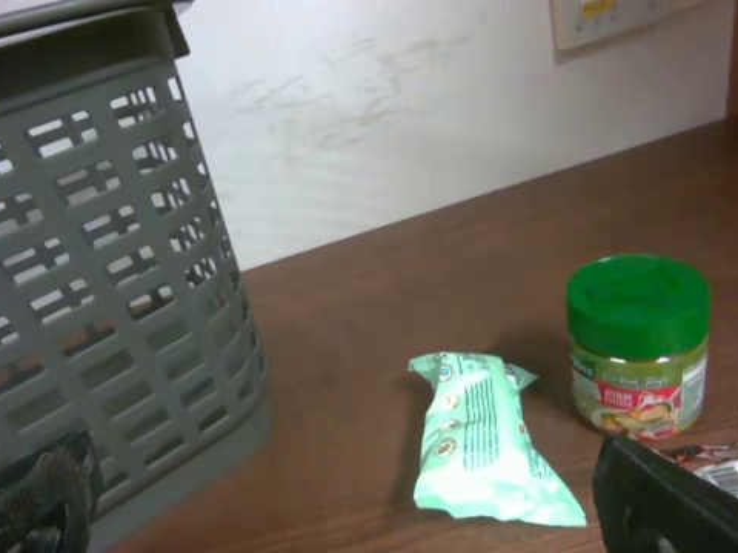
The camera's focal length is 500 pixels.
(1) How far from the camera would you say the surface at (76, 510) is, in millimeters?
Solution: 85 mm or so.
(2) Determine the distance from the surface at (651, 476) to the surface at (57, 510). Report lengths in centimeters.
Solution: It's about 9.6 cm.
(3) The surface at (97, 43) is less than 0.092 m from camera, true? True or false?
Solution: False
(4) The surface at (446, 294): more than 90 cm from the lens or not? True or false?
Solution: False
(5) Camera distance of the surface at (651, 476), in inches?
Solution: 3.1 in from the camera.
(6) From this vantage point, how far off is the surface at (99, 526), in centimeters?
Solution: 29.2 cm from the camera.
